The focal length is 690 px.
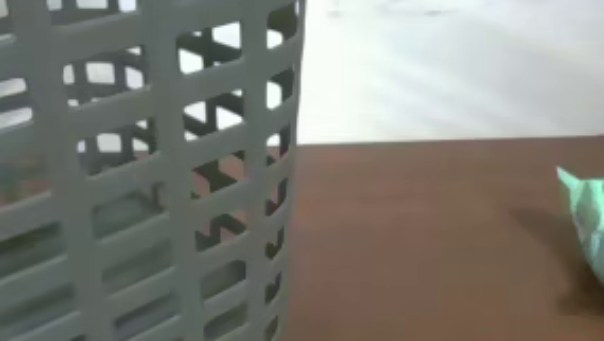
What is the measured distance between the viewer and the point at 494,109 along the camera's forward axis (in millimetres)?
614

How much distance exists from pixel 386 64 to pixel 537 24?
0.128 meters

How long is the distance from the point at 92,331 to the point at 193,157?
6.9 centimetres

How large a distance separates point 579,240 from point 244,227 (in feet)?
0.834

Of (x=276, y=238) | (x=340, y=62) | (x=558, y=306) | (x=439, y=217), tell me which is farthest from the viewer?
(x=340, y=62)

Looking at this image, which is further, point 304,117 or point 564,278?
point 304,117

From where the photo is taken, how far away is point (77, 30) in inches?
6.85

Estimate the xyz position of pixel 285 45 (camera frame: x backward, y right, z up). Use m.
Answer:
(-0.227, -0.006, 0.040)

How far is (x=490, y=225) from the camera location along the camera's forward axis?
1.576ft

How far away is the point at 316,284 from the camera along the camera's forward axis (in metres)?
0.425

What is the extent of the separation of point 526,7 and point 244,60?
1.394 feet

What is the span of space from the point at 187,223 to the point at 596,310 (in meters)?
0.266

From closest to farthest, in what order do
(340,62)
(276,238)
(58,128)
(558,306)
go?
1. (58,128)
2. (276,238)
3. (558,306)
4. (340,62)

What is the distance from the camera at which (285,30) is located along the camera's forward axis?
22.9 cm

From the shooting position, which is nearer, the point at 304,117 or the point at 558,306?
the point at 558,306

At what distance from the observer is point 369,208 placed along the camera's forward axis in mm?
513

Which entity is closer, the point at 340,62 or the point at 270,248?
the point at 270,248

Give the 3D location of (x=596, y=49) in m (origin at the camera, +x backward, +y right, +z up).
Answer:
(-0.591, 0.250, 0.102)

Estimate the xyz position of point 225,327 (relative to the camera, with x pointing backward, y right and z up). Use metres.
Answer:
(-0.278, -0.031, -0.064)

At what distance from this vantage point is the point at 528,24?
0.584 metres

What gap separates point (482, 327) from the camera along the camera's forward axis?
0.378m

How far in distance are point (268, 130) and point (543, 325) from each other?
22.4 cm

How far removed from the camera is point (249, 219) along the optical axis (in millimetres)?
254
